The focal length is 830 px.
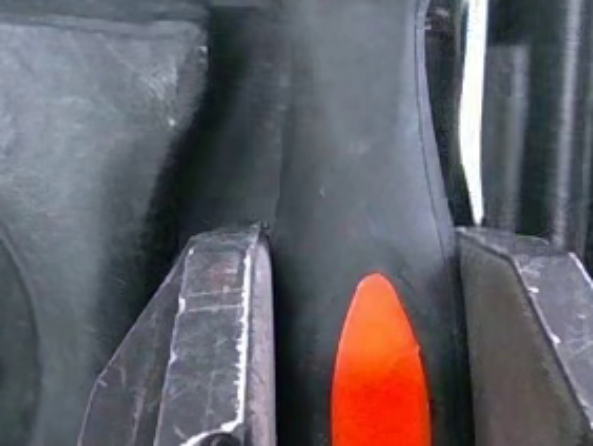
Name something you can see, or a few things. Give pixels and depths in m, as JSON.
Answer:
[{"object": "black-and-orange screwdriver", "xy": [360, 253], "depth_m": 0.087}]

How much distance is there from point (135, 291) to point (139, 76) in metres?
0.026

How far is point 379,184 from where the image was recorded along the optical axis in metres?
0.089

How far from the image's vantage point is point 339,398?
0.085 meters

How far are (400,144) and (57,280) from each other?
0.042 m

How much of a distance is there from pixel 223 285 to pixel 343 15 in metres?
0.034

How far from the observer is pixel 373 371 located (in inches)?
3.33

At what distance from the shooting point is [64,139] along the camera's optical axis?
0.097 metres

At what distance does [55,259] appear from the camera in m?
0.095

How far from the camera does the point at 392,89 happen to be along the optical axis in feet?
0.302

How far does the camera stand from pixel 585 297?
0.248 ft

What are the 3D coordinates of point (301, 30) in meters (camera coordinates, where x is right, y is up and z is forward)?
(0.001, 0.022, 0.093)

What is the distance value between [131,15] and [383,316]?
0.158ft

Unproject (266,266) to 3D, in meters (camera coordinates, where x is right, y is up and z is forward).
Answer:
(-0.003, -0.005, 0.090)

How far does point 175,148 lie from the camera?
101 mm
